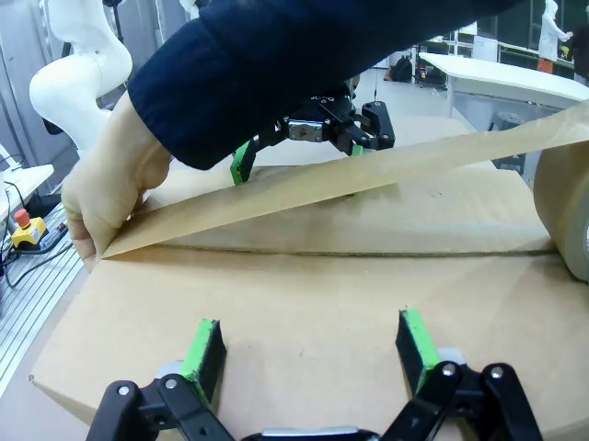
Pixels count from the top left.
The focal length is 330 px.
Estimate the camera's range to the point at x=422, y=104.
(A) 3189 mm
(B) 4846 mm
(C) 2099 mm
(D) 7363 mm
A
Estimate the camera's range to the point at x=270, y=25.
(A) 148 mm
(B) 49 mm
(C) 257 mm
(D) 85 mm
A
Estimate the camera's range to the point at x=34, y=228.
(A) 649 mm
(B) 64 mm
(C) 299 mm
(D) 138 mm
A
